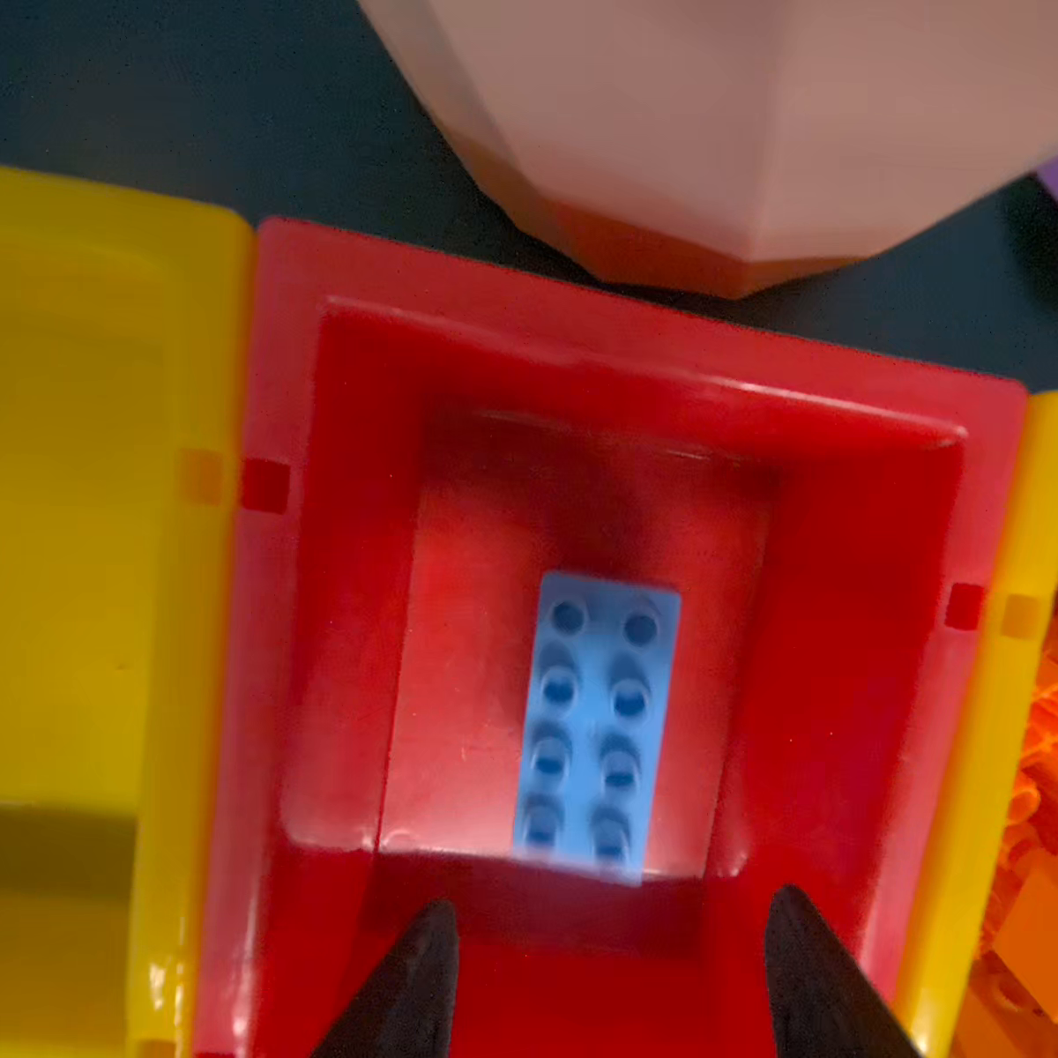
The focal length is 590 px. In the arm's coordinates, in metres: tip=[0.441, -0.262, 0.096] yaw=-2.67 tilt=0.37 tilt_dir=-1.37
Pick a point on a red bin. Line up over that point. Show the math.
Red bin: at (868, 551)
Going straight down, the gripper lands at: (579, 794)
Offset right in the image ≈ 0.058 m
Offset up in the image ≈ 0.051 m
Image right, in the arm's axes = (cos(yaw), sin(yaw)) = (cos(-2.67), sin(-2.67)) = (-0.891, -0.454)
Image up, in the arm's axes = (-sin(yaw), cos(yaw)) = (0.454, -0.891)
Move = offset right × image right + offset up × image up = 0.058 × (-0.891, -0.454) + 0.051 × (0.454, -0.891) = (-0.029, -0.072) m
Goal = tip + move = (0.441, -0.262) + (-0.029, -0.072) = (0.412, -0.334) m
Distance to move = √((-0.029)² + (-0.072)²) = 0.078 m
Lined up already (within 0.02 m)? 0.078 ≥ 0.02, so no
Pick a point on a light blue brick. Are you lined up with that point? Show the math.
Light blue brick: at (597, 726)
Going straight down, the gripper lands at: (579, 794)
Offset right in the image ≈ 0.004 m
Offset up in the image ≈ 0.014 m
Image right, in the arm's axes = (cos(yaw), sin(yaw)) = (cos(-2.67), sin(-2.67)) = (-0.891, -0.454)
Image up, in the arm's axes = (-sin(yaw), cos(yaw)) = (0.454, -0.891)
Move = offset right × image right + offset up × image up = 0.004 × (-0.891, -0.454) + 0.014 × (0.454, -0.891) = (0.003, -0.014) m
Goal = tip + move = (0.441, -0.262) + (0.003, -0.014) = (0.444, -0.276) m
Distance to move = √(0.003² + (-0.014)²) = 0.014 m
Lined up (within 0.02 m)? 0.014 < 0.02, so yes
